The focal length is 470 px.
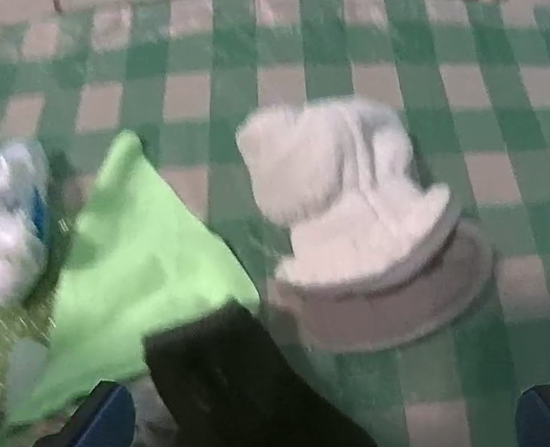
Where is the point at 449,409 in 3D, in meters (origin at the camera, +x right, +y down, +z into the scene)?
(0.080, 0.087, 0.194)

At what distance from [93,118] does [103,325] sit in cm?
13.9

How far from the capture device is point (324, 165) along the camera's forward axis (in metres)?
0.182

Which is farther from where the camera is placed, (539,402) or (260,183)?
(260,183)

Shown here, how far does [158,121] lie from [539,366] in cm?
25.7

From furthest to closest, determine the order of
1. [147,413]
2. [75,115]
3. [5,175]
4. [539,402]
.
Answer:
1. [75,115]
2. [5,175]
3. [147,413]
4. [539,402]

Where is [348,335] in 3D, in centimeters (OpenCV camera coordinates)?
(3.2, 4.9, 20.0)

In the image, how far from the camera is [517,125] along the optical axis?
0.264 m

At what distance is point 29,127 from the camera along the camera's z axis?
27.9 centimetres

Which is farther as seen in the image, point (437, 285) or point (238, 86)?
point (238, 86)

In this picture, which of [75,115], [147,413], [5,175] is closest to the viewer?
[147,413]

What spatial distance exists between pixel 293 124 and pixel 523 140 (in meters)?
0.165

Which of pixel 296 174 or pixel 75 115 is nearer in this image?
pixel 296 174

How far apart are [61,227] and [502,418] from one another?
0.813 ft

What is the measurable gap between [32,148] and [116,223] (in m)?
0.072

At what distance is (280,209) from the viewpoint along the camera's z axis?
0.193m

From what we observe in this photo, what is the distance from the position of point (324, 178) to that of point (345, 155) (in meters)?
0.014

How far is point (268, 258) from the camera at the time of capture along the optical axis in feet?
0.786

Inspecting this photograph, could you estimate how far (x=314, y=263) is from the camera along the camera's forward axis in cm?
19.0

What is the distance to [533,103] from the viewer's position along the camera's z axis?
0.270 m

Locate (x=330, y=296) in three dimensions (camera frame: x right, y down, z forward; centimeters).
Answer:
(2.3, 3.0, 18.9)

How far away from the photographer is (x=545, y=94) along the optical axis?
10.68 inches

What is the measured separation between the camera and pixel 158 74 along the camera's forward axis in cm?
29.0
